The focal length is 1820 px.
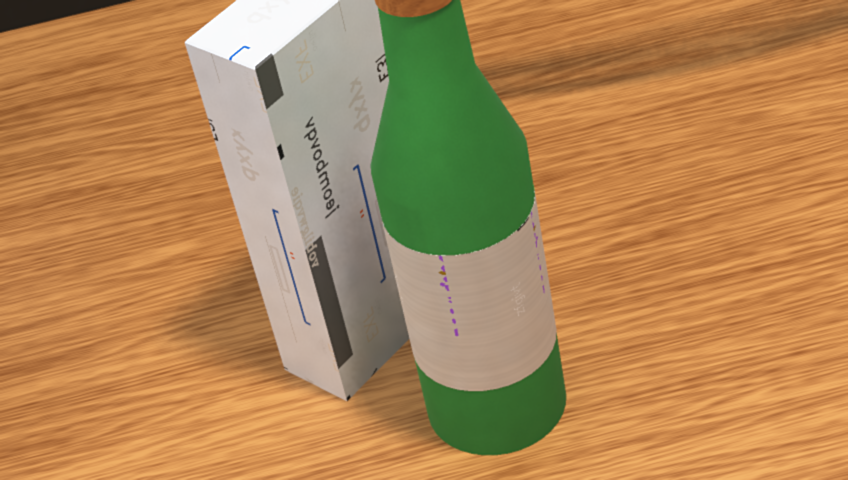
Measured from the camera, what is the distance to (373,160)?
68.2 centimetres

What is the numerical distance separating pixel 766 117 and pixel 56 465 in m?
0.375

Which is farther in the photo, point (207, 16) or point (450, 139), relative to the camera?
point (207, 16)

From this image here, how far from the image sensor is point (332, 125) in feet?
2.352

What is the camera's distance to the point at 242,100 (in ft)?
2.260

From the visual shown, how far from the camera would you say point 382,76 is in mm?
732

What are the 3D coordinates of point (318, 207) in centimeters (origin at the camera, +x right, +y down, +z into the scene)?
(-4.2, -1.3, 72.8)

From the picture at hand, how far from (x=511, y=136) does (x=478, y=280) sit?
58 mm

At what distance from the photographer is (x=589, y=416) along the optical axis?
2.504ft

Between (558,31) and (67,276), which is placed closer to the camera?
(67,276)

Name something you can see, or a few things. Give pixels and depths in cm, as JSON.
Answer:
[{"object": "box", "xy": [307, 176], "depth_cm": 71.5}]

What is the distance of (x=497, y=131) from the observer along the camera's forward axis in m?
0.663

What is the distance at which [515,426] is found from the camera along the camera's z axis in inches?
29.35

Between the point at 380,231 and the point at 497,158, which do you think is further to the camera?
the point at 380,231

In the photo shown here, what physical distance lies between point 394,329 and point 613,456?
0.384 ft

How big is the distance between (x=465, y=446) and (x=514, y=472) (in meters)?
0.024

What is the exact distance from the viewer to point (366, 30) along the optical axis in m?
0.713

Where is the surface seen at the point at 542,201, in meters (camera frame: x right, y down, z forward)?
(0.057, -0.018, 0.868)
